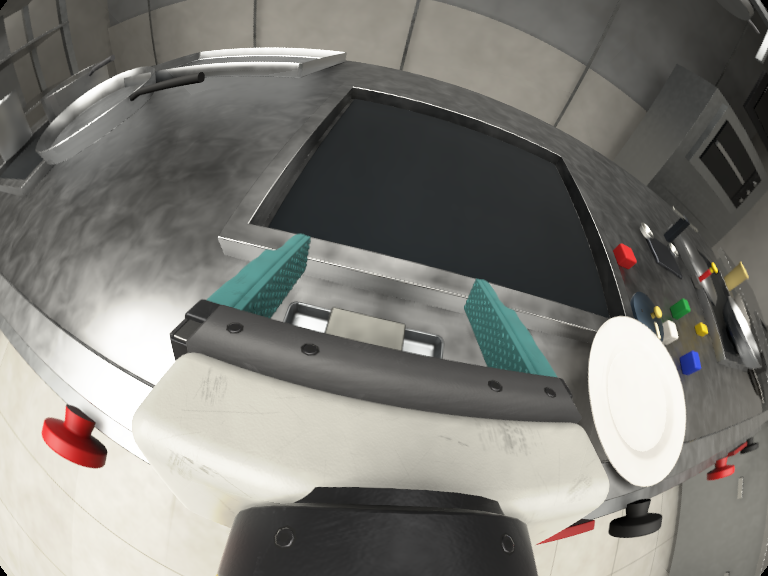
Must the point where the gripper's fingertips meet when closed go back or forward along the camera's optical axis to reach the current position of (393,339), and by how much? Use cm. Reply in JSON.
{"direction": "forward", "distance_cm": 8.0}

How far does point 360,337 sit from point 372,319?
0.076 feet

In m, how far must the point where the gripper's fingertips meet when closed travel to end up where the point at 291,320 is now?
0.145

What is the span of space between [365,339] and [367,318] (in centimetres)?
2.3

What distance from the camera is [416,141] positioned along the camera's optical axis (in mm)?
507

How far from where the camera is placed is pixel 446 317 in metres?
0.324

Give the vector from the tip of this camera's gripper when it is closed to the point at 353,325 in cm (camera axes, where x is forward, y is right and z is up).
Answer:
(8.1, -3.3, -4.5)

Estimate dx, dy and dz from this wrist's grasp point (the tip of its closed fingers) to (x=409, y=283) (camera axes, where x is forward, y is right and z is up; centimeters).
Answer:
(11.2, 2.2, -0.5)

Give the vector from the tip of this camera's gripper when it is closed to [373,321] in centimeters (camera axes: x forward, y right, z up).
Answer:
(8.7, -1.5, -4.2)

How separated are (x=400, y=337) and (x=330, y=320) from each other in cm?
6.8

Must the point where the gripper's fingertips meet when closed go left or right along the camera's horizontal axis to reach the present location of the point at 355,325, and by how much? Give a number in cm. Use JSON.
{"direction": "left", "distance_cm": 3.1}

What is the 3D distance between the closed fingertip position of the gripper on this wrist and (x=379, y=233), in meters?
0.186

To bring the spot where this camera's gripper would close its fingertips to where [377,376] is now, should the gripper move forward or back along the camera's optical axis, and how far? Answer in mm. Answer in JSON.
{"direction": "back", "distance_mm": 120}

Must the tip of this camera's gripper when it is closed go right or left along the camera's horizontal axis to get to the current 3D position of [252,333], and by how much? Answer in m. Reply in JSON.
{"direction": "left", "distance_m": 0.038}

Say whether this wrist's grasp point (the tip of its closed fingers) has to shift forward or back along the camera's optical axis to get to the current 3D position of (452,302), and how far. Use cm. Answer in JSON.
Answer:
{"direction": "forward", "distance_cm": 12.8}

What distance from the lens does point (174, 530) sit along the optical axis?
2.101 feet

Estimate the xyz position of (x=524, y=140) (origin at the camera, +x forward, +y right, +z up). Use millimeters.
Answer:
(596, 355, 373)

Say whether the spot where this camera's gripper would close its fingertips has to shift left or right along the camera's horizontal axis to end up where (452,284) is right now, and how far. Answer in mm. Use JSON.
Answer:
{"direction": "right", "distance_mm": 70}

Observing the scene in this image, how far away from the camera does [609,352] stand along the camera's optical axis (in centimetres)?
29.7

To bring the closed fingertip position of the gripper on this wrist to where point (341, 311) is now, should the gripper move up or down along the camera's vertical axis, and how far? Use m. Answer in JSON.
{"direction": "down", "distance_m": 0.032}
